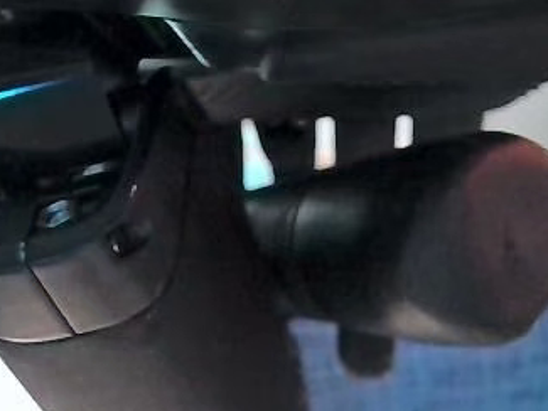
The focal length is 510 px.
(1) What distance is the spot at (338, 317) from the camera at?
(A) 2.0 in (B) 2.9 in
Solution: B
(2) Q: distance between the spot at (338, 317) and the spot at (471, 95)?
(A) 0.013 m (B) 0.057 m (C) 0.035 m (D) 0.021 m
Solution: C
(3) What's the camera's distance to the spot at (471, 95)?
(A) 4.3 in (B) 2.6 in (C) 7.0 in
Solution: B
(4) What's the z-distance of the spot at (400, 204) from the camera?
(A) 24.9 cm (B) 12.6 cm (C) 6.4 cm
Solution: C
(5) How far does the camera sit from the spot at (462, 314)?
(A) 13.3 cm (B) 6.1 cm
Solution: B
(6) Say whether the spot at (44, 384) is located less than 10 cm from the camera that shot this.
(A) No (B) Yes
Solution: B
